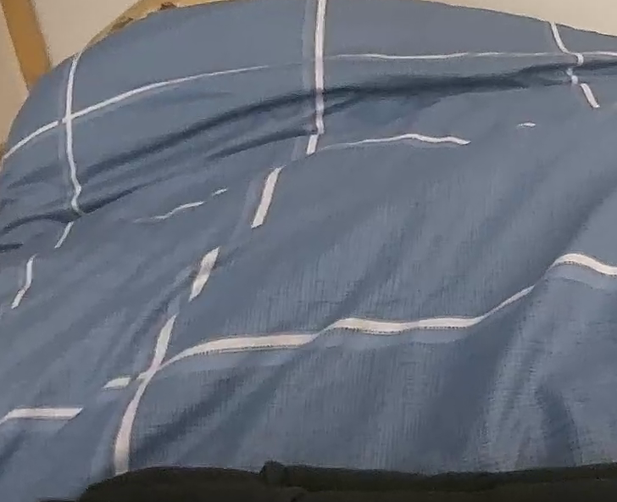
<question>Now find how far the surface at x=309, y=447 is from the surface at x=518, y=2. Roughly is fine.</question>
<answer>90 cm</answer>
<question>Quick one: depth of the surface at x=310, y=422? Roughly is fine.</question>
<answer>24 cm</answer>
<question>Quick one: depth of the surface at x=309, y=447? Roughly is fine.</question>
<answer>23 cm</answer>
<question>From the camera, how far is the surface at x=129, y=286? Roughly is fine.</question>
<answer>41 cm</answer>
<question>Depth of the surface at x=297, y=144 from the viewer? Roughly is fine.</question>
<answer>58 cm</answer>
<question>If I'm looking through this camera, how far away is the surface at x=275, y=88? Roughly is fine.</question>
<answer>62 cm</answer>
